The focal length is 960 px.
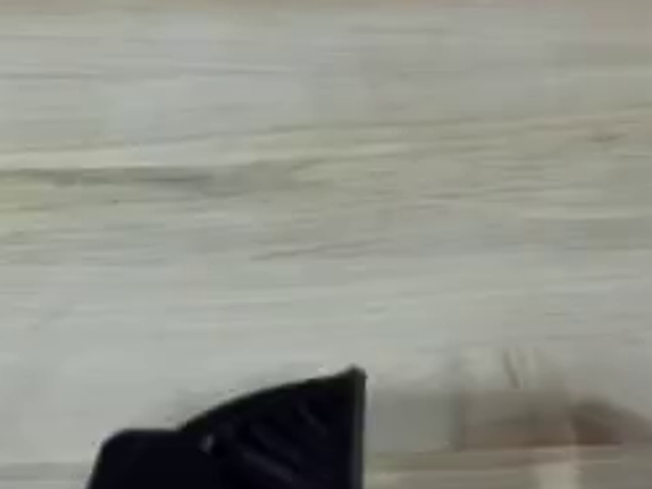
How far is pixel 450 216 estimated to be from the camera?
1.495 feet

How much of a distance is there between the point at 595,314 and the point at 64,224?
25.3 cm

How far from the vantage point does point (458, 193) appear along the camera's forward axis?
0.459 m

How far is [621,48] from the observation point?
0.476 metres

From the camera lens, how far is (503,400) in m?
0.432

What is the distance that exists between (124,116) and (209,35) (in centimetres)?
5.8

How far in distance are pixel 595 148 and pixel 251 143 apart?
16.6cm

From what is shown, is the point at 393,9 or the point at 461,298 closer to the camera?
the point at 461,298

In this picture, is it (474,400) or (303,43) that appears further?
(303,43)

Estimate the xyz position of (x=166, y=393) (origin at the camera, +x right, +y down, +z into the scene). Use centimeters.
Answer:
(-7.3, 6.8, 43.8)

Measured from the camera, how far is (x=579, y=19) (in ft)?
1.575

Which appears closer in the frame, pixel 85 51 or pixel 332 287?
pixel 332 287

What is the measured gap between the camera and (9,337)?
44.7cm

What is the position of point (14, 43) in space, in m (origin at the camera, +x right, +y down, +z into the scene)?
(-0.151, -0.097, 0.485)

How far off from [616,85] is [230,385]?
237 mm

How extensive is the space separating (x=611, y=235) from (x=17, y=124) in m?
0.289

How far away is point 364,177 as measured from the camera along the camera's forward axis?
0.462 metres

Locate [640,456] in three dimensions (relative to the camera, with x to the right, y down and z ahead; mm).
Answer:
(143, 96, 424)

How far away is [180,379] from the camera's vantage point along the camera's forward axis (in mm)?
439

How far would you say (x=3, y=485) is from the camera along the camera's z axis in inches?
16.91
